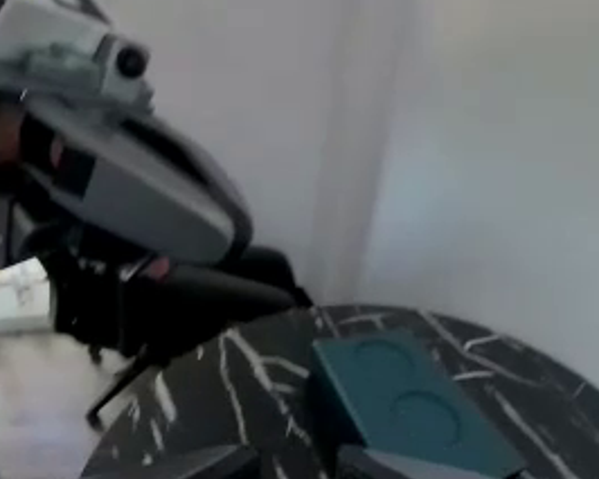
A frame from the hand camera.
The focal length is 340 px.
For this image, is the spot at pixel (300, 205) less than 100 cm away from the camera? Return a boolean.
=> False
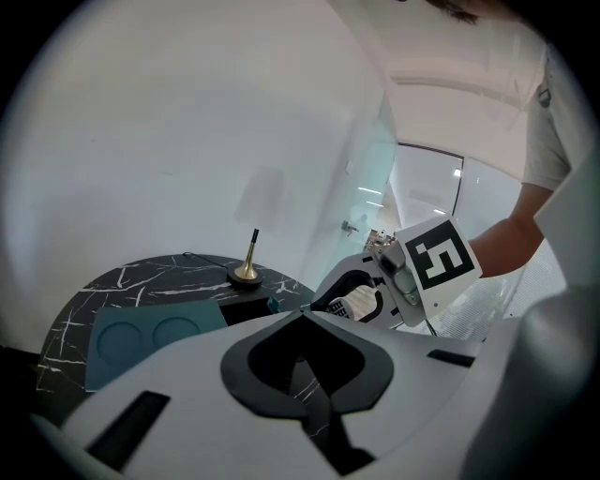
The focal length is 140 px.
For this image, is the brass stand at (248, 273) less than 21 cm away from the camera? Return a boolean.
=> False
